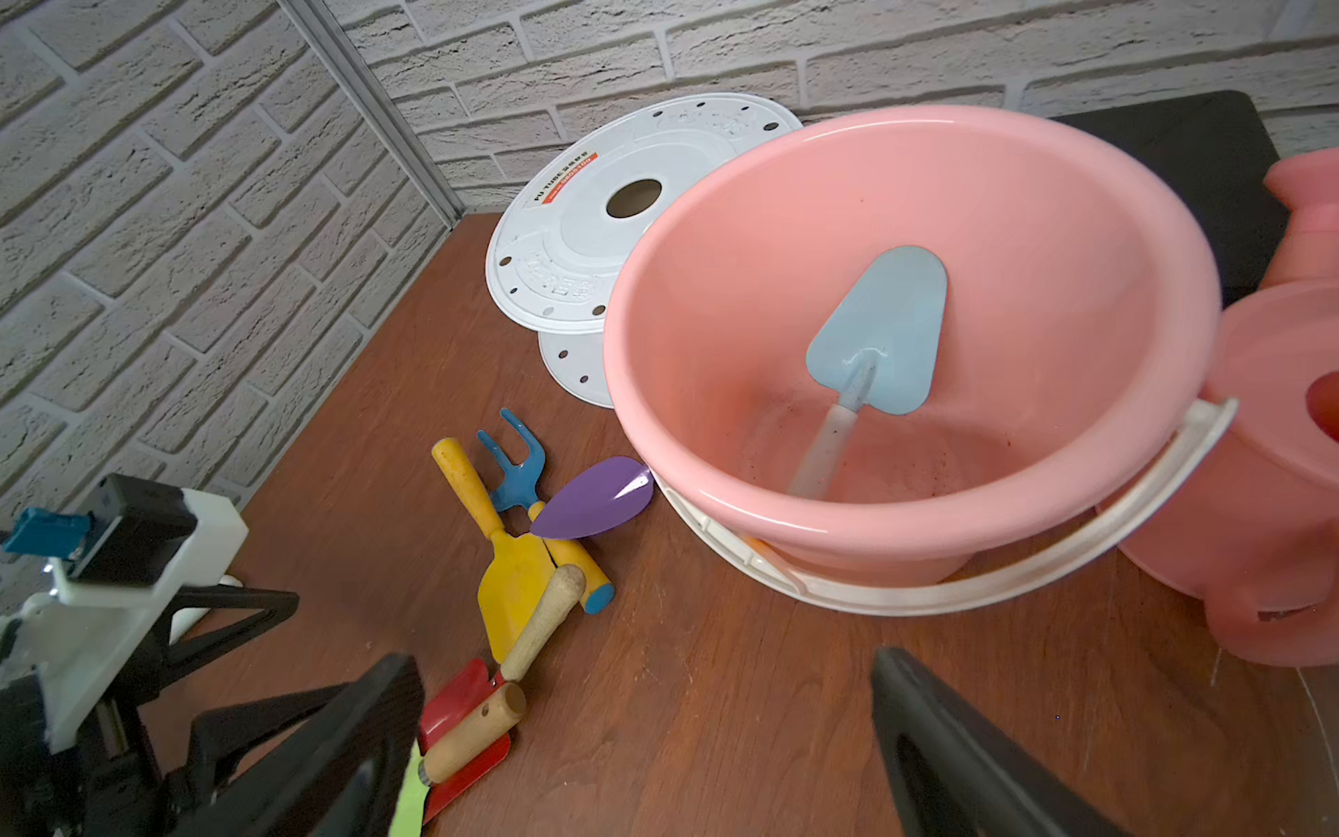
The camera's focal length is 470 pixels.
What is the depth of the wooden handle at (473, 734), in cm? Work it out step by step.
Real size ≈ 8.8 cm
Opposite edges: (420, 779), (523, 693)
Size in pixels = √((523 − 420)² + (779 − 693)²) = 134 px
Depth = focal length × real size / size in pixels = 470 × 8.8 / 134 = 30.9 cm
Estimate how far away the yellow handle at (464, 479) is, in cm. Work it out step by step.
Real size ≈ 9.7 cm
Opposite edges: (440, 441), (497, 533)
Size in pixels = √((497 − 440)² + (533 − 441)²) = 108 px
Depth = focal length × real size / size in pixels = 470 × 9.7 / 108 = 42.2 cm
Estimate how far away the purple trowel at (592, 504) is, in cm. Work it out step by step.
Real size ≈ 5.2 cm
Opposite edges: (576, 477), (607, 530)
Size in pixels = √((607 − 576)² + (530 − 477)²) = 61 px
Depth = focal length × real size / size in pixels = 470 × 5.2 / 61 = 40.1 cm
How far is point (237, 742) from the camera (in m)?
0.236
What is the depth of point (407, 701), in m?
0.091
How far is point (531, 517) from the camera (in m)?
0.390
